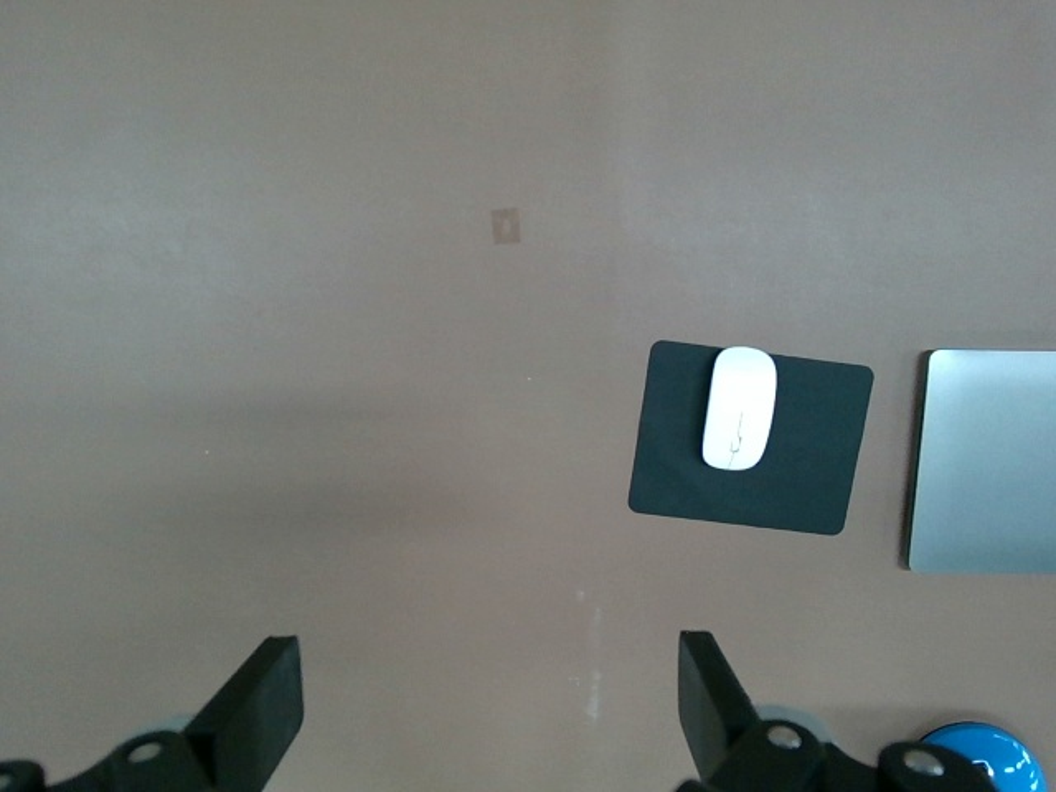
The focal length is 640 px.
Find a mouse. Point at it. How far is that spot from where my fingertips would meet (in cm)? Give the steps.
Where the fingertips would meet: at (493, 645), depth: about 16.4 cm
Mouse: at (743, 396), depth: about 57.2 cm
Forward = object depth - fingertip depth = 57.2 - 16.4 = 40.8 cm
Right of the fingertips: about 19.8 cm
Down from the fingertips: about -6.8 cm
Straight-line distance = sqrt(forward^2 + right^2 + down^2) = sqrt(40.8^2 + 19.8^2 + (-6.8)^2) = 45.9 cm
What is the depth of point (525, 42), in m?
0.54
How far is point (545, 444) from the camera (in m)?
0.59
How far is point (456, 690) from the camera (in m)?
0.63
